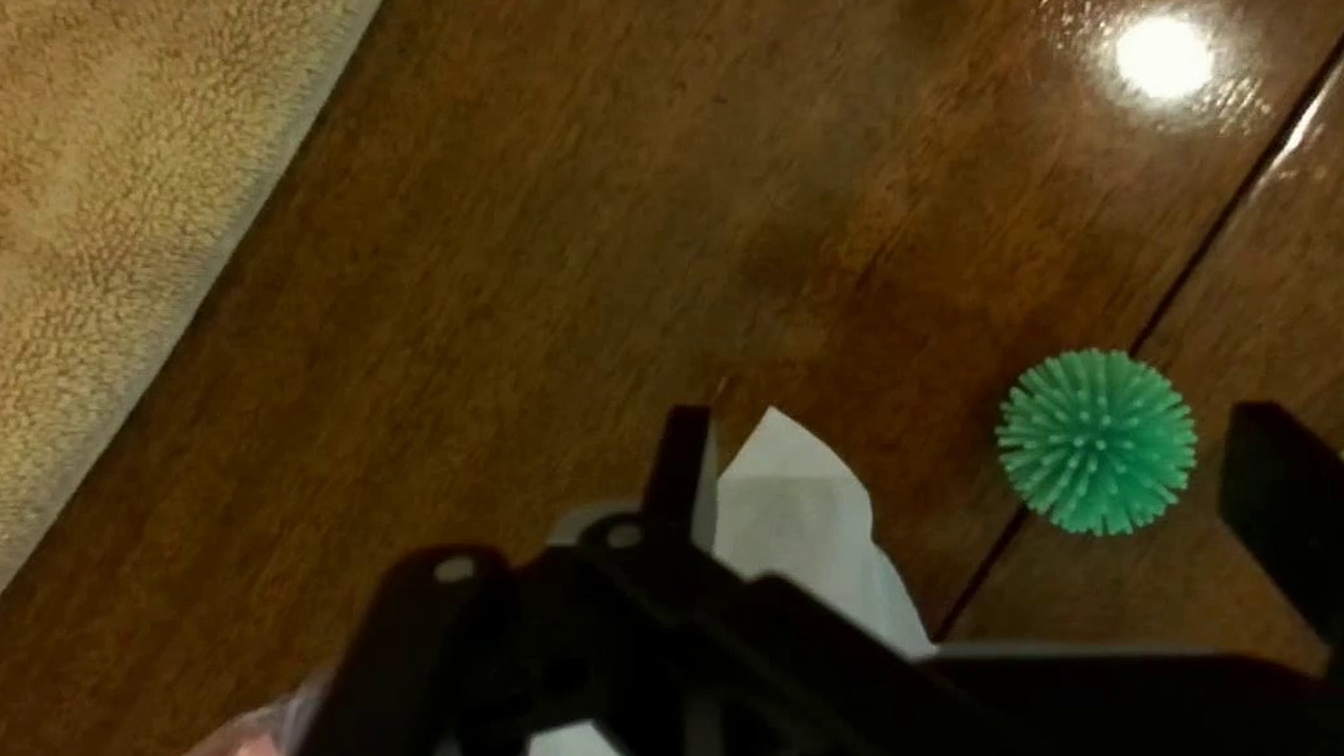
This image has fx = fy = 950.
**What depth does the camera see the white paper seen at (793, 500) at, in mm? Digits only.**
218

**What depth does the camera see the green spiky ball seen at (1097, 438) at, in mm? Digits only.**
183

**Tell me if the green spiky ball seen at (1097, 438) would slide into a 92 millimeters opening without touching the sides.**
Yes

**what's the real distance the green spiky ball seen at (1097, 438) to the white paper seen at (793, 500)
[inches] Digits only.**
2.8

